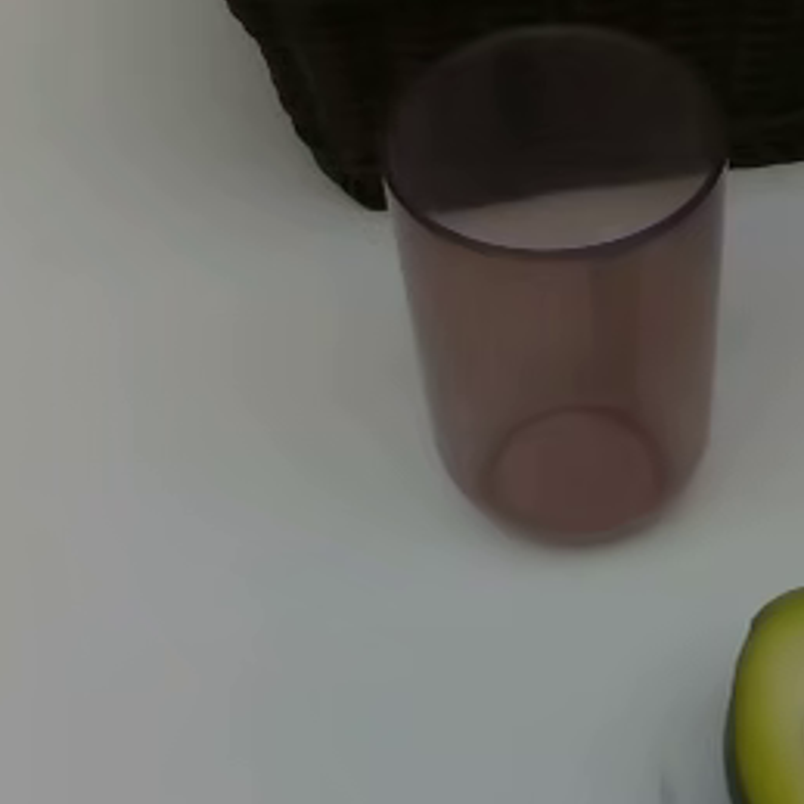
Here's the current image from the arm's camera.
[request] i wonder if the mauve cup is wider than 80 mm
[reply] nope
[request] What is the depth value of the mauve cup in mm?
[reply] 389 mm
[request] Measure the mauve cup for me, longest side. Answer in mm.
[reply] 109 mm
